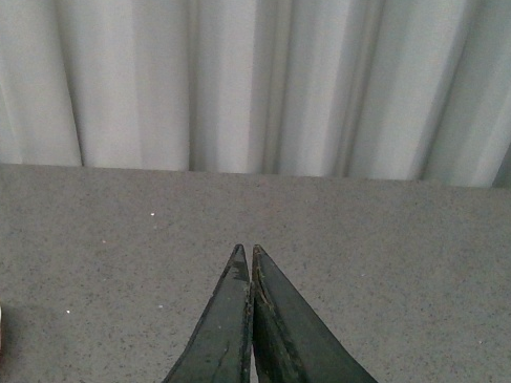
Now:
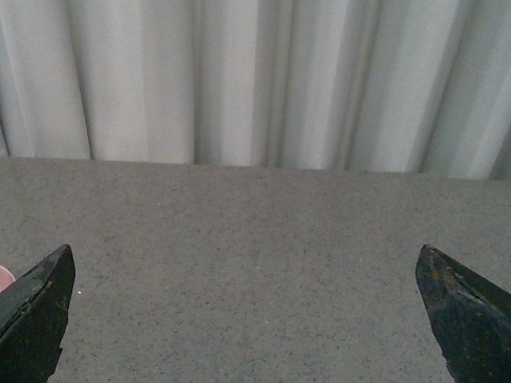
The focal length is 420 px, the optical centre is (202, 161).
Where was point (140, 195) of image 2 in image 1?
[132, 205]
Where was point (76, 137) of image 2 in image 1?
[66, 144]
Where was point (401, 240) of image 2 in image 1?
[404, 253]
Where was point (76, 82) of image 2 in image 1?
[65, 86]
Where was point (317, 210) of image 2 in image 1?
[317, 220]
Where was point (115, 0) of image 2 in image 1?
[106, 1]
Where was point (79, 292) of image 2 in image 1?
[67, 311]
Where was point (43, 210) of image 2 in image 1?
[31, 221]
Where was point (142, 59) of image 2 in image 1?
[134, 62]
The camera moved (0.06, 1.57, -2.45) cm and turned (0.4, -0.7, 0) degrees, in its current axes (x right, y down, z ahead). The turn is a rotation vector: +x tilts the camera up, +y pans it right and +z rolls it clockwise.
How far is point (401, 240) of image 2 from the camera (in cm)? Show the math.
Match in image 1: (404, 253)
Lens distortion: small
With the camera's turn undone = (404, 253) rotated by (-0.4, 0.7, 0) degrees = (411, 257)
Parallax in y = 257 - 240 = 17 px
Pixels from centre = 257 - 161 = 96 px
Depth = (focal length * move down - pixels from centre * move ahead) / parallax = (420 * 1.57 - 96 * (-2.45)) / 17 = (659.4 - (-235.2)) / 17 = 894.6 / 17 = 52.6 cm
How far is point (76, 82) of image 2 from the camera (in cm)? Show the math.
Match in image 1: (65, 86)
Lens distortion: small
With the camera's turn undone = (65, 86) rotated by (-0.4, 0.7, 0) degrees = (71, 89)
Parallax in y = 89 - 82 = 7 px, too small to triangulate
Depth by eye: about 63.6 cm
